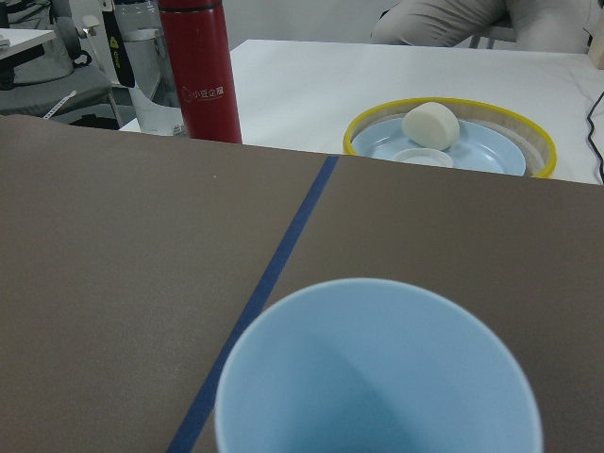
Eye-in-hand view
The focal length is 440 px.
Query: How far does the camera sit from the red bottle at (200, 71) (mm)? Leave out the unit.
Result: 445
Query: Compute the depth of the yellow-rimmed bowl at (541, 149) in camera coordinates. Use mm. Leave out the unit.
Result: 464
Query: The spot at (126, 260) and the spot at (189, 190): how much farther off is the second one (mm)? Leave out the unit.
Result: 62
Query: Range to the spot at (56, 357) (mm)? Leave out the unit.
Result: 219
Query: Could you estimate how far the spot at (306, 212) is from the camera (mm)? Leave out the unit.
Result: 308
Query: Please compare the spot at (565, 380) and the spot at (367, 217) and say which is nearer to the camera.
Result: spot at (565, 380)
